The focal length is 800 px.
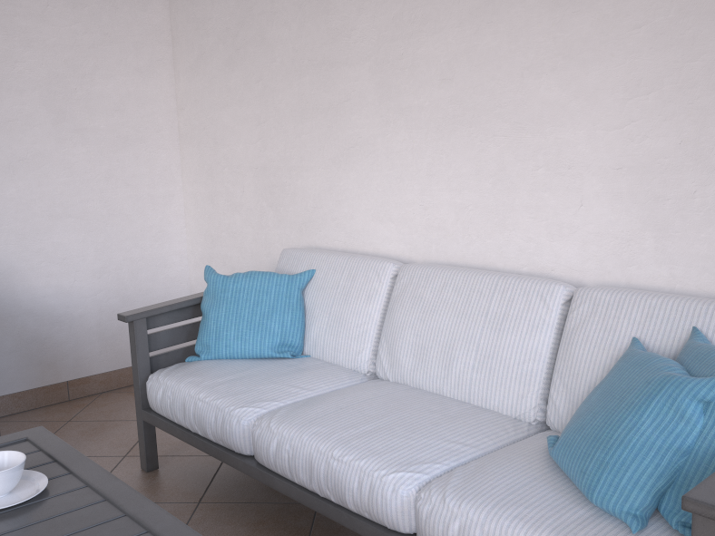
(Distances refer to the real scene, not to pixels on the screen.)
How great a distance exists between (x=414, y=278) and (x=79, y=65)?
2052 millimetres

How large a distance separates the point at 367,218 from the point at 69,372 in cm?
173

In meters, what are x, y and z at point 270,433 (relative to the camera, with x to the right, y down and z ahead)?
(-0.25, 0.47, 2.27)

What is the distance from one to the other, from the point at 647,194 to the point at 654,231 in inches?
4.0

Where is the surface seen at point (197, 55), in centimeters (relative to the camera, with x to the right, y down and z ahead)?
(-76, -101, 380)

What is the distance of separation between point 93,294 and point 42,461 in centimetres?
206

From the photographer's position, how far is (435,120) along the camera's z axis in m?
2.72

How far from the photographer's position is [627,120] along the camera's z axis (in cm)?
220

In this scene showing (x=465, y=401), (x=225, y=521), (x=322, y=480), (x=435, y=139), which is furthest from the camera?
(x=435, y=139)

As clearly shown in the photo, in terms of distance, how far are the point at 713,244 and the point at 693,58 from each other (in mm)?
469

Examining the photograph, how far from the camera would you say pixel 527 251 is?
2.51 metres

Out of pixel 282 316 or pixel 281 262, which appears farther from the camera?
pixel 281 262

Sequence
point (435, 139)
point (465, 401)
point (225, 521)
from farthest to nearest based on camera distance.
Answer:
point (435, 139)
point (225, 521)
point (465, 401)

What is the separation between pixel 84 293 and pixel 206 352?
1.20m

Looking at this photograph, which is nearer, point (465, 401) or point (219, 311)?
point (465, 401)

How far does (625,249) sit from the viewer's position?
2.26 m

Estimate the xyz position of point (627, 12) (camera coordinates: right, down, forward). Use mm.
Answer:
(714, -677, 2159)

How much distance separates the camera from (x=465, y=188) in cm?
266

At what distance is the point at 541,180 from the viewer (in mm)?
2437

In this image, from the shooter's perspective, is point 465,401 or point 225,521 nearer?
point 465,401

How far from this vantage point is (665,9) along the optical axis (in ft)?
6.83

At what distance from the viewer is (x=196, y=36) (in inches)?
149

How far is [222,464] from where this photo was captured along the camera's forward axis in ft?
9.77
